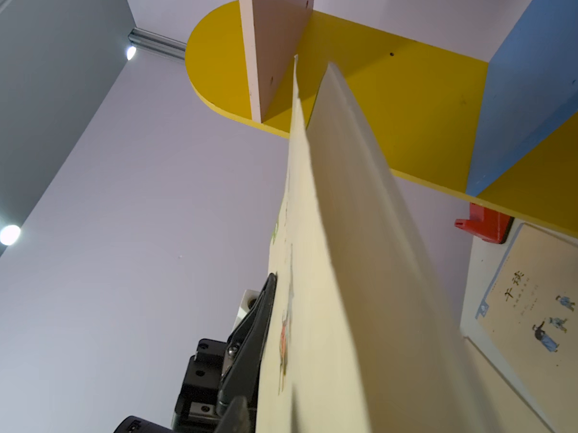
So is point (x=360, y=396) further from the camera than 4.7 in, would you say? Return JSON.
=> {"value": false}
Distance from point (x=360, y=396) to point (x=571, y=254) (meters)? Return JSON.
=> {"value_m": 0.447}
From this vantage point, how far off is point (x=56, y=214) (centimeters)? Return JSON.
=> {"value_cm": 73.0}
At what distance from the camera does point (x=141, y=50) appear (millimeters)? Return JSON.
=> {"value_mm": 896}
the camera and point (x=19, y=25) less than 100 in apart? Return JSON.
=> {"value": true}
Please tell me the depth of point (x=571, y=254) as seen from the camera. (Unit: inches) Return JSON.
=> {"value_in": 14.9}
